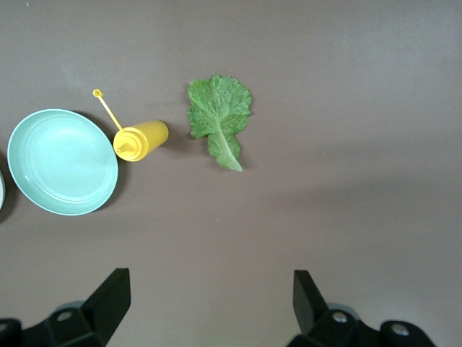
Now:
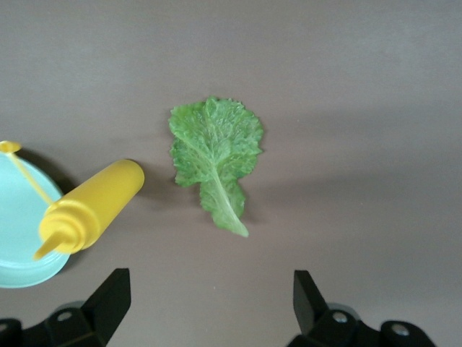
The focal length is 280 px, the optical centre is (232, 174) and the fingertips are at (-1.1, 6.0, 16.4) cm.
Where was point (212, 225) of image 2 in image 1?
[216, 168]
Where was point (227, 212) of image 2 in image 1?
[227, 153]
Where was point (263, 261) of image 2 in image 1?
[254, 197]
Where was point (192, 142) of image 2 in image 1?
[203, 104]
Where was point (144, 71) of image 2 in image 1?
[170, 57]
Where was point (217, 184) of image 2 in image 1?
[220, 135]
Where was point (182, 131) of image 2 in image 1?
[196, 97]
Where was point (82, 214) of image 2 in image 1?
[140, 136]
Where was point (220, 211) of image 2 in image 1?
[222, 154]
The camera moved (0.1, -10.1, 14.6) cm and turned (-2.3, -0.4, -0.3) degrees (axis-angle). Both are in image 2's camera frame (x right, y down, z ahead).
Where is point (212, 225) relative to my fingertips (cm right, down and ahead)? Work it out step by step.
Match in image 1: (216, 168)
Lens distortion: small
Corrected for the turn = (216, 168) rotated by (2.3, 0.4, 0.3) degrees = (218, 157)
Disparity in y = 157 - 225 = -68 px
Pixels from centre = 157 - 174 = -17 px
Depth = (focal length · move down - pixels from centre · move ahead) / disparity = (280 · (-10.1) - (-17) · 14.6) / (-68) = (-2828 - (-248.2)) / (-68) = -2579.8 / (-68) = 37.9 cm
Right of the camera = (x - centre x) · depth / focal length = (212 - 232) · 37.9 / 280 = -2.7 cm
Down from the camera = (y - centre y) · depth / focal length = (225 - 174) · 37.9 / 280 = 6.9 cm
From the fingertips = (right, down, depth) - fingertips = (-2.7, 6.9, 37.9) - (-1.1, 6.0, 16.4) = (-1.6, 0.9, 21.5) cm
Between the fingers? no
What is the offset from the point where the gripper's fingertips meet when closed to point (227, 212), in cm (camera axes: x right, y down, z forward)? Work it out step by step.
Match in image 1: (227, 153)
Lens distortion: small
Corrected for the turn = (227, 153) rotated by (2.3, 0.4, 0.3) degrees = (229, 142)
Disparity in y = 142 - 212 = -70 px
Pixels from centre = 142 - 174 = -32 px
Depth = (focal length · move down - pixels from centre · move ahead) / disparity = (280 · (-10.1) - (-32) · 14.6) / (-70) = (-2828 - (-467.2)) / (-70) = -2360.8 / (-70) = 33.7 cm
Right of the camera = (x - centre x) · depth / focal length = (227 - 232) · 33.7 / 280 = -0.6 cm
Down from the camera = (y - centre y) · depth / focal length = (212 - 174) · 33.7 / 280 = 4.6 cm
From the fingertips = (right, down, depth) - fingertips = (-0.6, 4.6, 33.7) - (-1.1, 6.0, 16.4) = (0.5, -1.4, 17.3) cm
Between the fingers? no
